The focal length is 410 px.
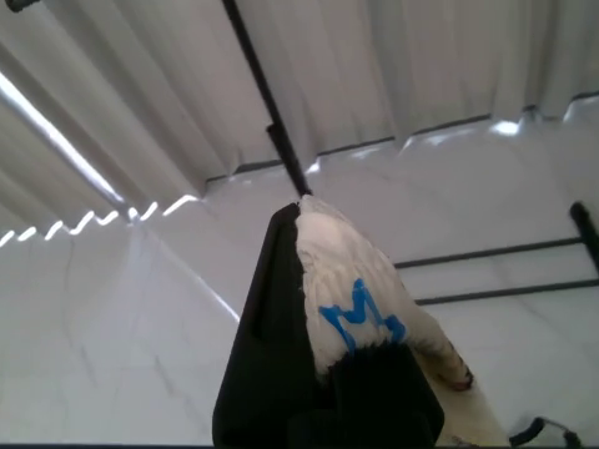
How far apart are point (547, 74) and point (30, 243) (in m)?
2.488

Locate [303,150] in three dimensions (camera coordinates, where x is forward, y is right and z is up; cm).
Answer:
(174.5, 1.5, 31.8)

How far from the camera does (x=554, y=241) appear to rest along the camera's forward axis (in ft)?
4.217

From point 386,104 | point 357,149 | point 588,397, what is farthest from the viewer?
point 357,149

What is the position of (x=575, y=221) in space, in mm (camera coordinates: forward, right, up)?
(1293, 841, 9)

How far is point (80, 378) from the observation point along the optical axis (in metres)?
1.496

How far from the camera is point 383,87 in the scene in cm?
150.3

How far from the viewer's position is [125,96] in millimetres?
1465

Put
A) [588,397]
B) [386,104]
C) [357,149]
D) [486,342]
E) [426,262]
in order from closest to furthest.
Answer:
[588,397] < [486,342] < [426,262] < [386,104] < [357,149]

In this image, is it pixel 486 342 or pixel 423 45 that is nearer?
pixel 486 342

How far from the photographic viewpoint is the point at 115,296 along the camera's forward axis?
1.697m

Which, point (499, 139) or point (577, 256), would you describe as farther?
point (499, 139)

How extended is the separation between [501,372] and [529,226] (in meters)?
0.492

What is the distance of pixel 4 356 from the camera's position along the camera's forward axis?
5.492 feet

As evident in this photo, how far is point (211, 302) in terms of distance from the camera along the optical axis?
154.2cm

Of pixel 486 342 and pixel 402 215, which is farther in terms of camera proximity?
pixel 402 215

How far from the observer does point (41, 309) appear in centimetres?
177.2

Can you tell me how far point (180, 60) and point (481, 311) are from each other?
1.331 meters

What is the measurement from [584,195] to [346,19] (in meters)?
0.961

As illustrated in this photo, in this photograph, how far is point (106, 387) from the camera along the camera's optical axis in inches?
56.76

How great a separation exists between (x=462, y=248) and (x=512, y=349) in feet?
1.142

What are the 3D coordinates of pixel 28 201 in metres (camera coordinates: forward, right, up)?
(1.900, -1.359, 0.116)

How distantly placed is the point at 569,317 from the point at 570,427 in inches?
11.32
